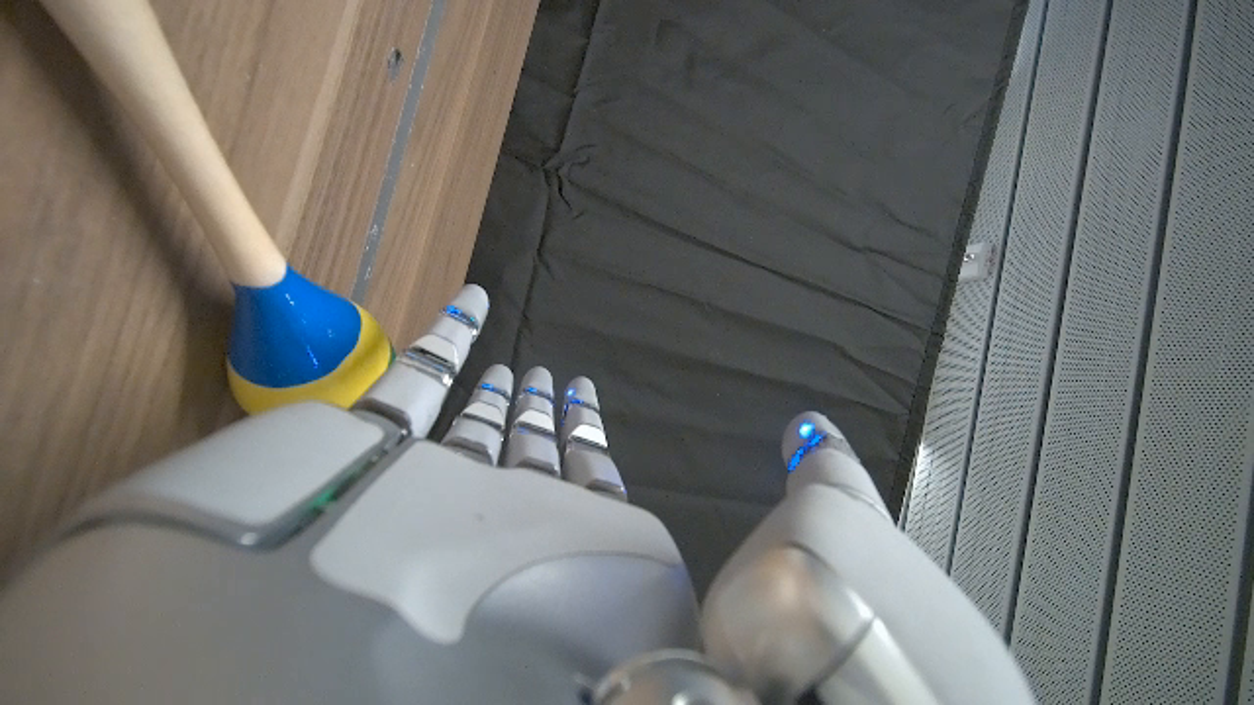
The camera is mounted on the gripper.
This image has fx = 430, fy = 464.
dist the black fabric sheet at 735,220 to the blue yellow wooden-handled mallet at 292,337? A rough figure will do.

689 millimetres

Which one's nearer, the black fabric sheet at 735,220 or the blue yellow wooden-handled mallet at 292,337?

The blue yellow wooden-handled mallet

